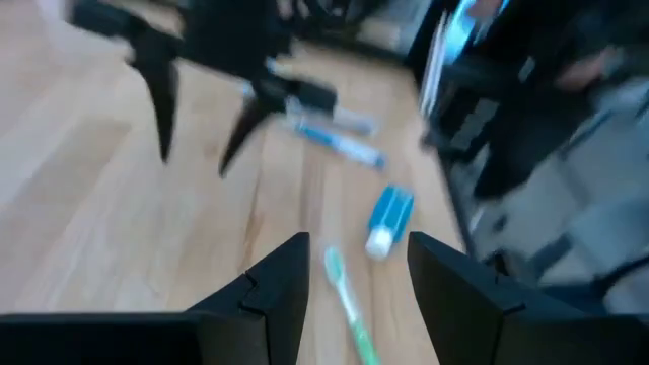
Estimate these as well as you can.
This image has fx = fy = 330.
Q1. Test: the small blue bottle @ x=392, y=209 width greater than 0.8 inches? Yes or no?
A1. yes

Q2. How far from the small blue bottle @ x=392, y=209 is the green-bristled toothbrush @ x=335, y=265, in inches? No need to be exact.
A2. 4

Q3. Which one is farther, camera-wise: the green-bristled toothbrush or the small blue bottle @ x=392, y=209?
A3. small blue bottle

